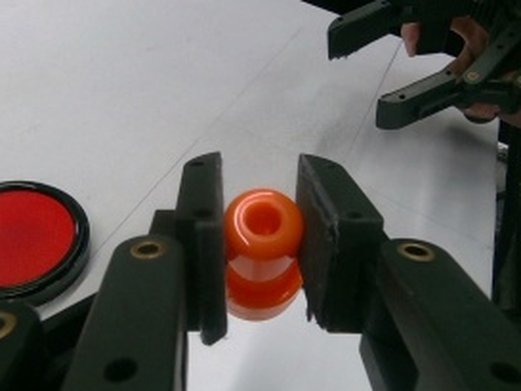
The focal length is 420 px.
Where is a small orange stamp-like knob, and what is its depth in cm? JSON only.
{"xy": [262, 214], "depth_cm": 10.4}
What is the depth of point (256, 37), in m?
0.376
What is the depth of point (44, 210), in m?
0.202
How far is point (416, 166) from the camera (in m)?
0.300
